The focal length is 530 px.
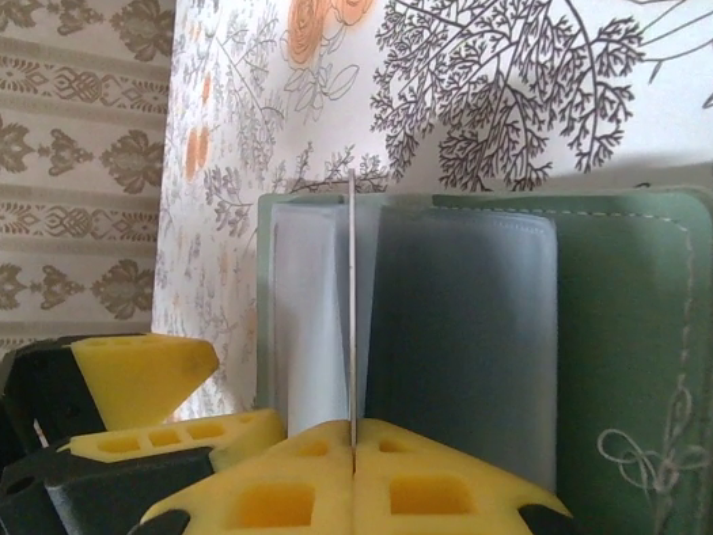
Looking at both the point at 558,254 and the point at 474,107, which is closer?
the point at 558,254

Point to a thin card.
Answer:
(352, 298)

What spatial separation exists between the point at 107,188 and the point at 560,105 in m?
0.559

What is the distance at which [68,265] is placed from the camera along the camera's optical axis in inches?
21.78

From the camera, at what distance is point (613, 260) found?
7.4cm

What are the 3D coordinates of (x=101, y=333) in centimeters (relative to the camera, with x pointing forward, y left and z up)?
(58.1, 28.2, -7.3)

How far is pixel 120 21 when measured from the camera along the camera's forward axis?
20.97 inches

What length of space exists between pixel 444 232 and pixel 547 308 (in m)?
0.028

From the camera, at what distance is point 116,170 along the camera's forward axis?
55.8 centimetres

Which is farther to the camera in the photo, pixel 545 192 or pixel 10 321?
pixel 10 321

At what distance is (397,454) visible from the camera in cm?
7.8

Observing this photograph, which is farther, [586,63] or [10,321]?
[10,321]

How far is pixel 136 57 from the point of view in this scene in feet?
1.790

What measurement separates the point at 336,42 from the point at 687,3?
11.7cm

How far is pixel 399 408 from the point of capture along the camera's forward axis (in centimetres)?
11.6

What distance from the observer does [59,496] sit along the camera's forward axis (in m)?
0.120

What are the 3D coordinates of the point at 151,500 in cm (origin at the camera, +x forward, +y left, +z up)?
(13.0, 5.0, -5.7)
